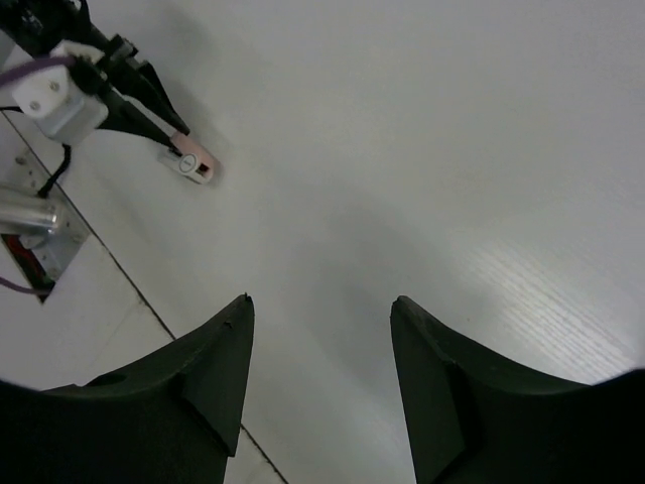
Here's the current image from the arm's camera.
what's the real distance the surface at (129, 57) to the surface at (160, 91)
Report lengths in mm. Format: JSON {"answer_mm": 77}
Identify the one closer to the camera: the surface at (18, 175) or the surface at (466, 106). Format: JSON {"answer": "surface at (466, 106)"}
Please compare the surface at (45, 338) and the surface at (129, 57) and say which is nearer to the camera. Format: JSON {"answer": "surface at (129, 57)"}
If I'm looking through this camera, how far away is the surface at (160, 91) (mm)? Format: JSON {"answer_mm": 403}
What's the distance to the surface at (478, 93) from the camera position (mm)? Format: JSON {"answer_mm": 365}
